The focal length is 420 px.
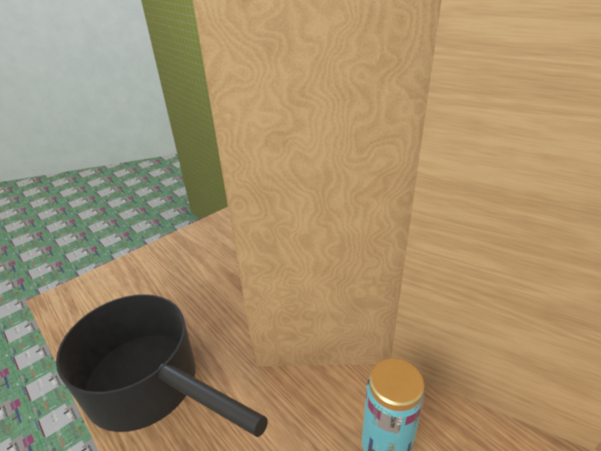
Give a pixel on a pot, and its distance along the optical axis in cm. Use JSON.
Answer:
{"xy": [131, 355], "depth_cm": 66.6}

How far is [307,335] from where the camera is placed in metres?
0.601

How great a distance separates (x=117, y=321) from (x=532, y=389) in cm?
59.8

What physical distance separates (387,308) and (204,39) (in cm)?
39.7

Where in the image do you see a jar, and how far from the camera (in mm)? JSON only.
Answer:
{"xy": [392, 409], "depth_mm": 438}

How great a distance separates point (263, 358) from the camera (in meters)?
0.633

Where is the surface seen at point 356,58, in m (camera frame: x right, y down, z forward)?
(0.051, -0.151, 0.377)

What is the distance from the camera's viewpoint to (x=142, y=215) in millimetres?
2481

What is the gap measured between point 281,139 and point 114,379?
0.464m

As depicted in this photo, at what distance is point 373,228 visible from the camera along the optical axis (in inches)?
19.21

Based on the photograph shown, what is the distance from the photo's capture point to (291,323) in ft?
1.924

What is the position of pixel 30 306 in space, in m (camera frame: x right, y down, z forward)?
(-0.498, 0.150, 0.769)

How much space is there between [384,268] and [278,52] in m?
0.287

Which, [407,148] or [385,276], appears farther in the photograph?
[385,276]

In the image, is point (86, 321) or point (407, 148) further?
point (86, 321)

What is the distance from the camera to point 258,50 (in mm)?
373

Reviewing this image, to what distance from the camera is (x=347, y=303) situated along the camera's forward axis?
1.845 ft

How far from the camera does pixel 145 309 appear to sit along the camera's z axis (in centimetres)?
66.2

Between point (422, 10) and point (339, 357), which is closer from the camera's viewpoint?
point (422, 10)
